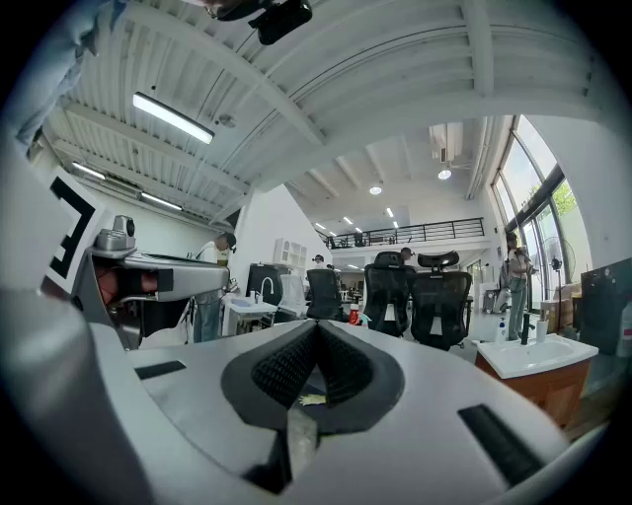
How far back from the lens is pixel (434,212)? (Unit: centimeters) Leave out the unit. 462.2
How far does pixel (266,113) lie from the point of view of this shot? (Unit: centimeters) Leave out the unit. 130.3
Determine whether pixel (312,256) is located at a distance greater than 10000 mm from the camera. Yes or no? No
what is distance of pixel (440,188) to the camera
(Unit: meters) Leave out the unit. 4.405
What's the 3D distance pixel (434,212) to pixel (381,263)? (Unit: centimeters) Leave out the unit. 525.9
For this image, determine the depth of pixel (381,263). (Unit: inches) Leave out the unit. 51.2
